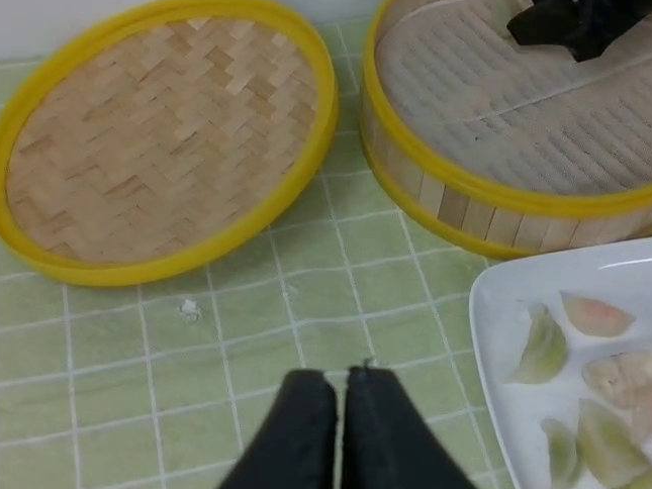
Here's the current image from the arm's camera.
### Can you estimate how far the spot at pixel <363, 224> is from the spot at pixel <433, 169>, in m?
About 0.077 m.

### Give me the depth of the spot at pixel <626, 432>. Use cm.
About 55.0 cm.

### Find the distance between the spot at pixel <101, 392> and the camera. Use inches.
About 22.6 in.

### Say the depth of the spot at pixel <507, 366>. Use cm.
About 58.1 cm.

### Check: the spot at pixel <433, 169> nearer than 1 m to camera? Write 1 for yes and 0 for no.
1

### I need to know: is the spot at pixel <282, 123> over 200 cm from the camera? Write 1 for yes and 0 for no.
0

